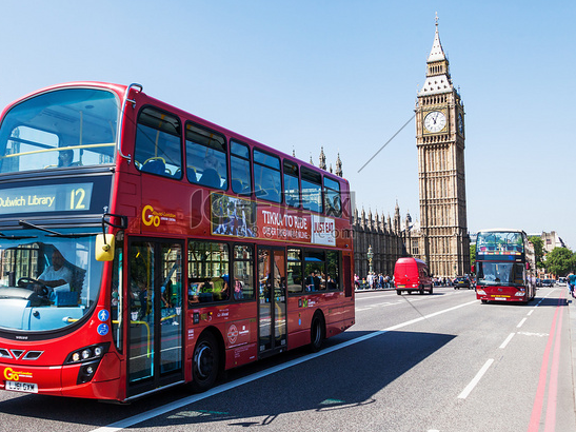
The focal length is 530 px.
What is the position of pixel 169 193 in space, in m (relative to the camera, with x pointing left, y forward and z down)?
(1.76, 7.72, -0.33)

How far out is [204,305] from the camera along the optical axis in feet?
27.4

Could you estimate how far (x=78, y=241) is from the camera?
21.4 ft

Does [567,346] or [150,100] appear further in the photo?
[567,346]

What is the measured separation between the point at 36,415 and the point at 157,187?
3434 millimetres

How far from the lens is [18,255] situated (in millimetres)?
6720

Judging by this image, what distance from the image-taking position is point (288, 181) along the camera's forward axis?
37.5 feet

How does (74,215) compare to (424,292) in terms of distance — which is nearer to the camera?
(74,215)

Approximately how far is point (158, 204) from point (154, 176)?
16.1 inches

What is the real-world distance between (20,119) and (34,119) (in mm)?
219

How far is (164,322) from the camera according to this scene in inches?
293

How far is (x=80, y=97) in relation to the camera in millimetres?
7196

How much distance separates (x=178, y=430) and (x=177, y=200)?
3.24 m

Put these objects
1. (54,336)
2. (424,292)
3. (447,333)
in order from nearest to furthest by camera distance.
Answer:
(54,336) < (447,333) < (424,292)

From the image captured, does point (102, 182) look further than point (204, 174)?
No

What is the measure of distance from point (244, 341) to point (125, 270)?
3.49 meters

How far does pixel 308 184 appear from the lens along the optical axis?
1231 centimetres

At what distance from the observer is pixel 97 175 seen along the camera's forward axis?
6757mm

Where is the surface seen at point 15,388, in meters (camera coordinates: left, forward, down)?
(3.33, 6.34, 2.10)

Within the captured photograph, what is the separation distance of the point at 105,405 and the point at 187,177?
140 inches

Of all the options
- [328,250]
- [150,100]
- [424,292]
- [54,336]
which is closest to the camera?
[54,336]

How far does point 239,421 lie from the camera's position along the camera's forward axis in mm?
6672

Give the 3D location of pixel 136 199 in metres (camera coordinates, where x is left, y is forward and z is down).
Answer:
(2.04, 7.01, -0.22)
